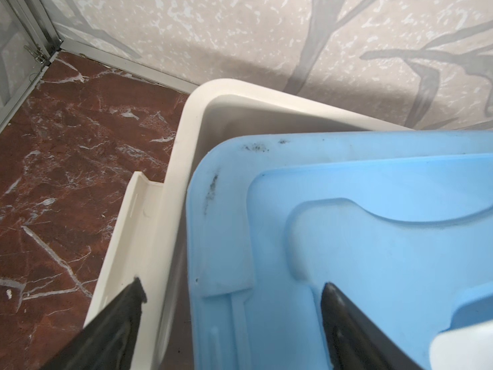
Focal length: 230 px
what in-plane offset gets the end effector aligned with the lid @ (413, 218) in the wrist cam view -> Right 103 mm, up 9 mm
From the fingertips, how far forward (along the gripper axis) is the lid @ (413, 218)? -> 37 mm
